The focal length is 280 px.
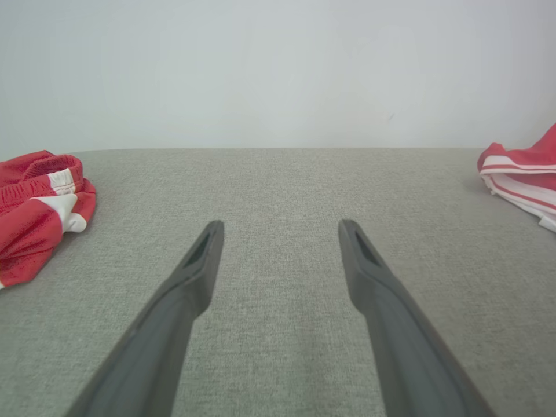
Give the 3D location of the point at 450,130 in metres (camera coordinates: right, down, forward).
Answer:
(0.345, -0.157, 0.561)

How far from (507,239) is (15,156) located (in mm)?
773

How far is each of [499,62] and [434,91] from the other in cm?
12.2

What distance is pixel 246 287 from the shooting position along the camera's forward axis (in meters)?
0.182

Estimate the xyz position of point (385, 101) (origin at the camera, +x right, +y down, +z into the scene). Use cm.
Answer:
(19.9, -19.9, 52.4)

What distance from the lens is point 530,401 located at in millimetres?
131

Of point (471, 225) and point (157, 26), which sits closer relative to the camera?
point (471, 225)

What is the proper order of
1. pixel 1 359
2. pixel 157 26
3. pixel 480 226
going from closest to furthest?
pixel 1 359
pixel 480 226
pixel 157 26

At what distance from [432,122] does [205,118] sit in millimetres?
437

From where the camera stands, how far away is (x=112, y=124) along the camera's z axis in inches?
20.21

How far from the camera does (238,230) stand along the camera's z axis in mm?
227

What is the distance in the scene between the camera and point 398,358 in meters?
0.063

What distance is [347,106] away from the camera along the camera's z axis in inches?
20.68

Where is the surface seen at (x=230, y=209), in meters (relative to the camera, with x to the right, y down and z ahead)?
(-0.042, 0.001, 0.250)

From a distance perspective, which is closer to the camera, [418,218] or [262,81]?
[418,218]

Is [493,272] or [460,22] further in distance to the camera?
[460,22]

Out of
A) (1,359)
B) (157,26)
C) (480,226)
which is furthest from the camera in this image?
(157,26)

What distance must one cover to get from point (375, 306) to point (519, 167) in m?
0.265

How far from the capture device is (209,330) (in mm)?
158

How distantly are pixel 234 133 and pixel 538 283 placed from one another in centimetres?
48.1

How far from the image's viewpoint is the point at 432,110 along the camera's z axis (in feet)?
1.767

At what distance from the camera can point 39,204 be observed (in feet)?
0.645

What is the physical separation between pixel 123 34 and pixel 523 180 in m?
0.573
